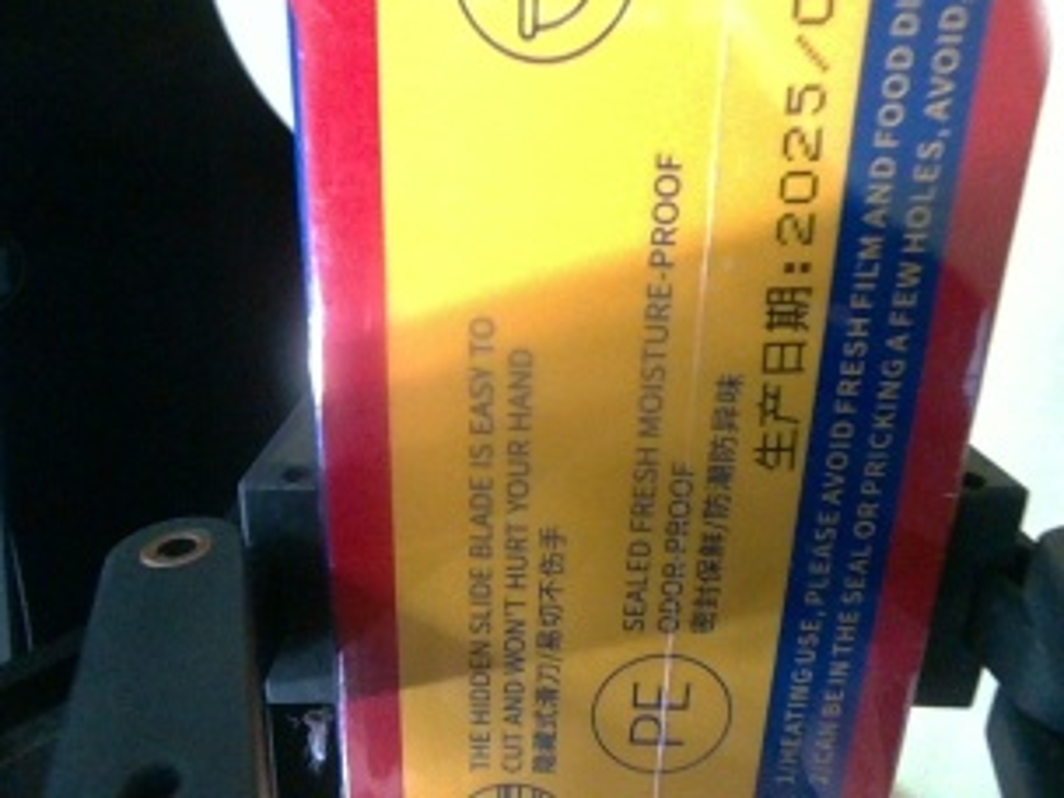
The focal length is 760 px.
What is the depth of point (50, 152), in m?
0.716
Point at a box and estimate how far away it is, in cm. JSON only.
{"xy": [652, 358], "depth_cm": 6.4}
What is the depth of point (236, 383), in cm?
92.2
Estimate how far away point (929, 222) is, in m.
0.060
